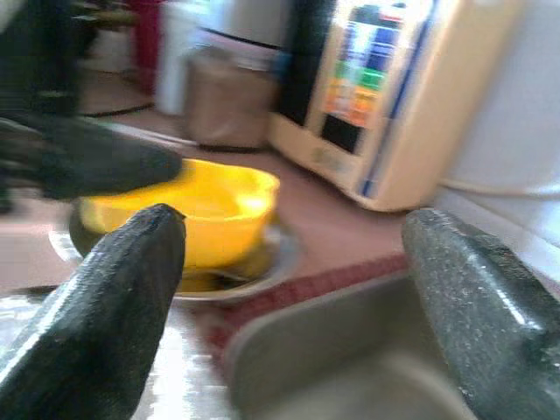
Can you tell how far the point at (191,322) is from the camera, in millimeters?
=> 196 mm
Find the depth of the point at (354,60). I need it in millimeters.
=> 383 mm
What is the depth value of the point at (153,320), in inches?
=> 2.9 in
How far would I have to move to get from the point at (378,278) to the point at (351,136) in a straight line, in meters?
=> 0.161 m
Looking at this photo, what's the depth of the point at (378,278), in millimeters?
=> 334 mm
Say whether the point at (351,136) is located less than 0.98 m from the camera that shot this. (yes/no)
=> yes
